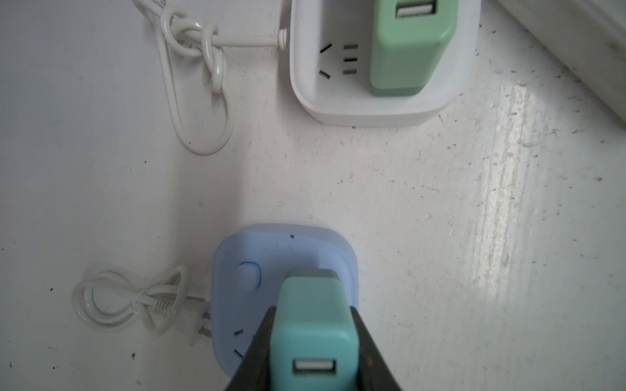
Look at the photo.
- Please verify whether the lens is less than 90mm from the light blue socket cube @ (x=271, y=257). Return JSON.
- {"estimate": false}
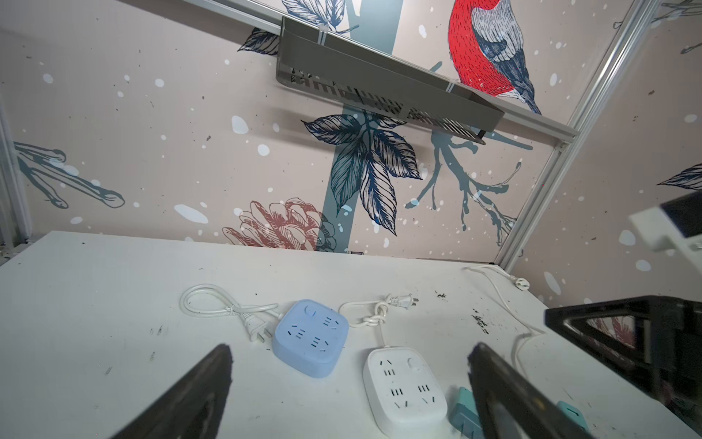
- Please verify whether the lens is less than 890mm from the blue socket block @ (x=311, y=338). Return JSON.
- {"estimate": true}
